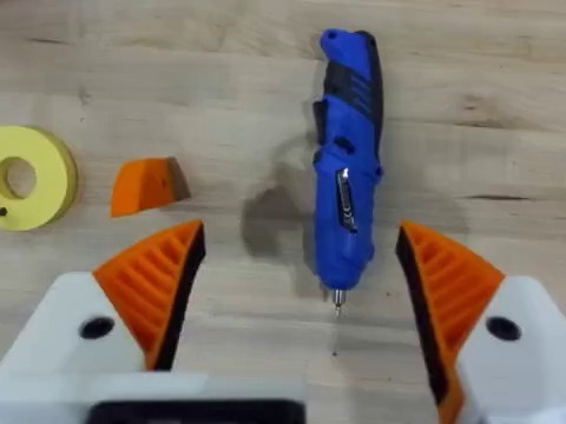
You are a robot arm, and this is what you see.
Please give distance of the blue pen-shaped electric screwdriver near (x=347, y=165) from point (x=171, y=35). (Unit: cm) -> They're about 18.5 centimetres apart.
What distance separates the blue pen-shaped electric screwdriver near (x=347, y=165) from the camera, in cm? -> It's about 32.8 centimetres away.
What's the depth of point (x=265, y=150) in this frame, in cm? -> 37.0 centimetres or so.
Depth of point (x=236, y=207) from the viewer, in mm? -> 376 millimetres or so.
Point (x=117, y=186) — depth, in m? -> About 0.305 metres from the camera.
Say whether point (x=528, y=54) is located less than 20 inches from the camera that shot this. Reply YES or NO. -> YES
